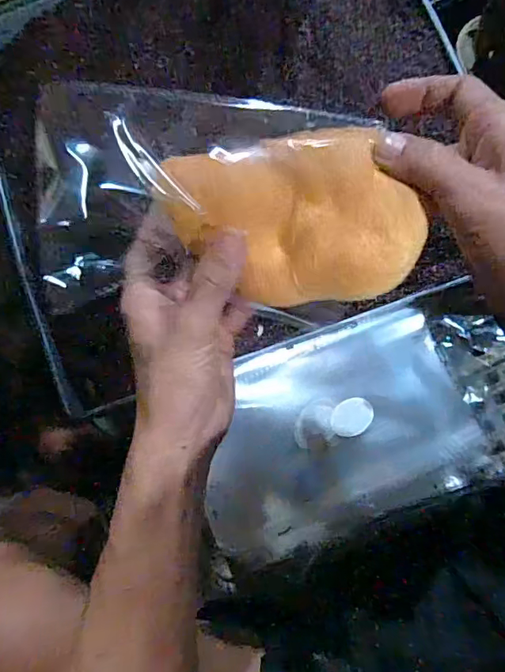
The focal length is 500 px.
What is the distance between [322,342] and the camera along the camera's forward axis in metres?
0.452

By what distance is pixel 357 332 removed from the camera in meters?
0.449

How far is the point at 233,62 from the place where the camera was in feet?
1.621

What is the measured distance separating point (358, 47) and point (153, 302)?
0.371 meters

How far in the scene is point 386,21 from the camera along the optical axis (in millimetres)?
499

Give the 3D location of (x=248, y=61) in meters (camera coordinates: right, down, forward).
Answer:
(-0.004, -0.272, 0.494)

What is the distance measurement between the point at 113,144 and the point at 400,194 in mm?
345

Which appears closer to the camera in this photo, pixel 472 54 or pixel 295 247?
pixel 295 247

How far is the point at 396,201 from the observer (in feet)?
0.793

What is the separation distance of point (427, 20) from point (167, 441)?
0.491 m

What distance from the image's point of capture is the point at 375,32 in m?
0.496

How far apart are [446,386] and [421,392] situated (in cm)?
2.2

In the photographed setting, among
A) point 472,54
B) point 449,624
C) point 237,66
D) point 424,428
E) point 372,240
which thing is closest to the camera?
point 372,240

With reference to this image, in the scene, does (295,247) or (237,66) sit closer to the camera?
(295,247)

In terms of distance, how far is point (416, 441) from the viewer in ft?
1.418

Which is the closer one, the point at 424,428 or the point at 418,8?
the point at 424,428

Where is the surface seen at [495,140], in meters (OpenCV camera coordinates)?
(0.112, -0.091, 0.231)

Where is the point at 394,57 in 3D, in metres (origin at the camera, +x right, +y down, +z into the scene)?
(0.139, -0.273, 0.488)

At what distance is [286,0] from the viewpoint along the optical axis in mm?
504

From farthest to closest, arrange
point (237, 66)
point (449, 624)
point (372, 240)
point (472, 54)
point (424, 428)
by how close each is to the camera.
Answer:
point (472, 54) > point (237, 66) > point (424, 428) > point (449, 624) > point (372, 240)

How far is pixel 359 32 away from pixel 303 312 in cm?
28.5

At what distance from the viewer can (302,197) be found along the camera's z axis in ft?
0.833

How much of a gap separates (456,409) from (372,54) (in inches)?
13.66
